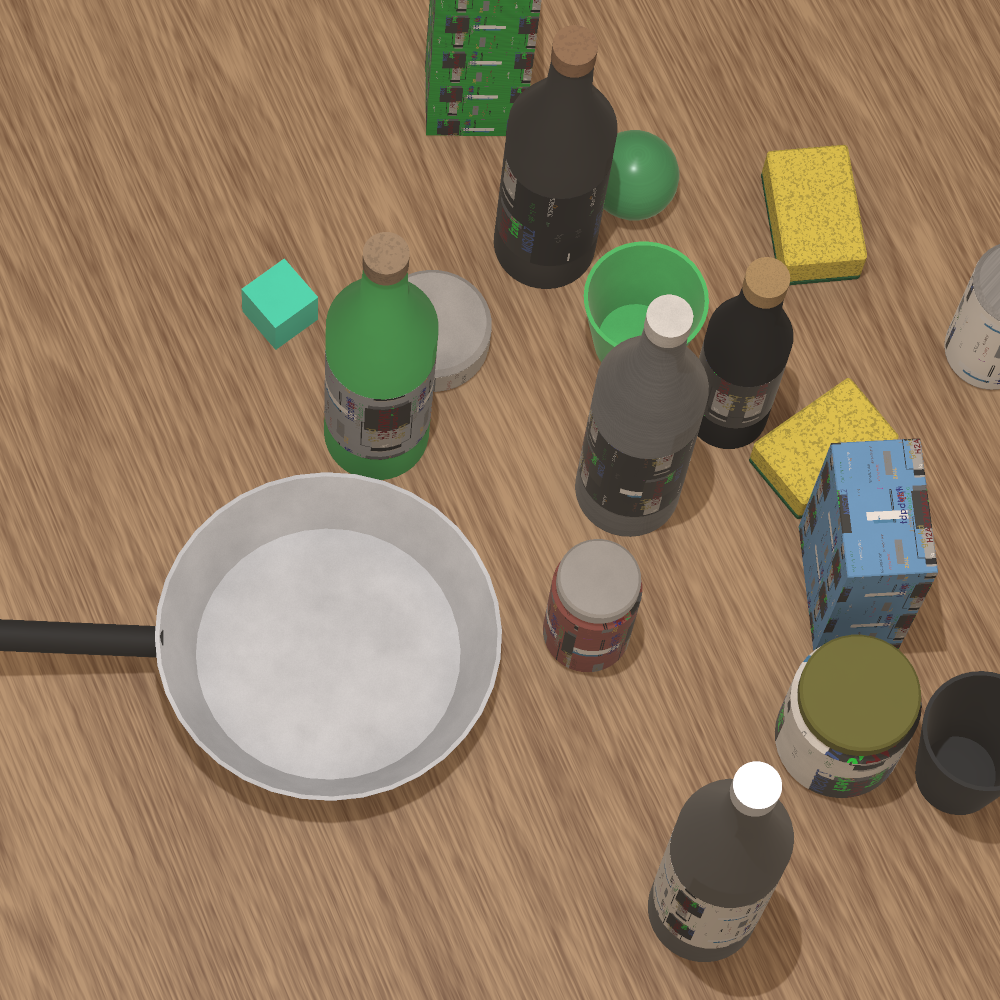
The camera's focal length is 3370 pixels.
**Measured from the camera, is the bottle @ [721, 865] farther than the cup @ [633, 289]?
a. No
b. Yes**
a. No

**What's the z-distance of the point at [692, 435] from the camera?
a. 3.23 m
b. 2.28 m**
b. 2.28 m

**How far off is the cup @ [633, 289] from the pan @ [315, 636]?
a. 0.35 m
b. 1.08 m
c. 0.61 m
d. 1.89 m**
a. 0.35 m

